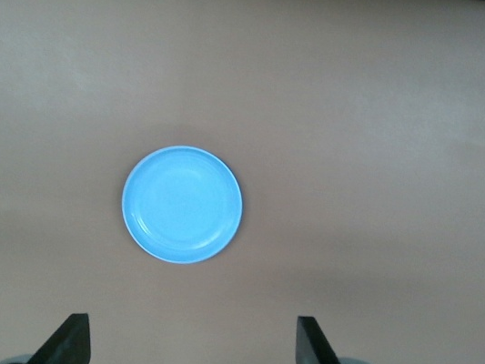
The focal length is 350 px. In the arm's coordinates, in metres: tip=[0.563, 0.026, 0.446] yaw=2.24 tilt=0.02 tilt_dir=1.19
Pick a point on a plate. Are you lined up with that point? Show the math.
Plate: at (182, 195)
Going straight down, the gripper lands at: (207, 194)
Gap right in the image ~ -0.043 m
Gap up in the image ~ -0.001 m
Image right, in the arm's axes = (cos(yaw), sin(yaw)) = (cos(2.24), sin(2.24)) = (-0.620, 0.784)
Image up, in the arm's axes = (-sin(yaw), cos(yaw)) = (-0.784, -0.620)
Move = gap right * image right + gap up * image up = -0.043 * (-0.620, 0.784) + (-0.001) * (-0.784, -0.620) = (0.027, -0.033) m
Goal = tip + move = (0.563, 0.026) + (0.027, -0.033) = (0.590, -0.007) m
Length of the move = sqrt(0.027**2 + (-0.033)**2) = 0.043 m
Lined up (within 0.02 m)? 0.043 >= 0.02, so no
